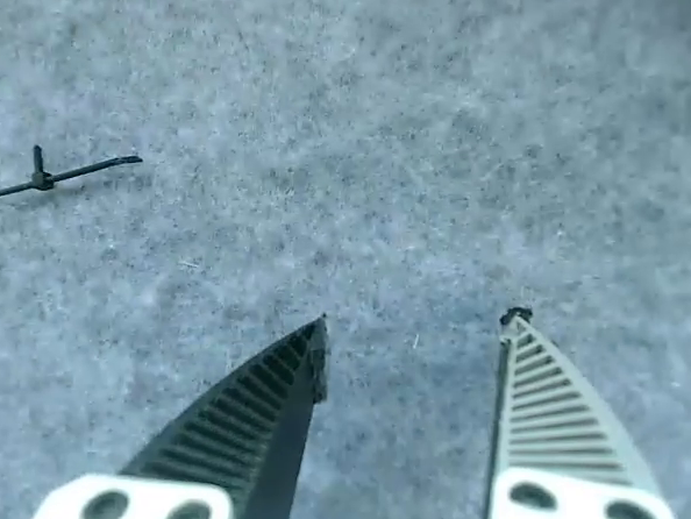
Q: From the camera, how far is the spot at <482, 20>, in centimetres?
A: 13.4 centimetres, roughly.
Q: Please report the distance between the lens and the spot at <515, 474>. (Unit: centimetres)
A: Around 7.7 centimetres.
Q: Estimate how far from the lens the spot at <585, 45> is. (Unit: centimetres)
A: Depth: 12.8 centimetres.
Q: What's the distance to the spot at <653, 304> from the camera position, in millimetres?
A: I'd estimate 122 millimetres.
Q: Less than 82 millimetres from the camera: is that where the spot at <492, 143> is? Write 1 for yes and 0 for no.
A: 0
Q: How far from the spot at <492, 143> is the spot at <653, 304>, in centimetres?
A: Straight line: 5.3 centimetres.
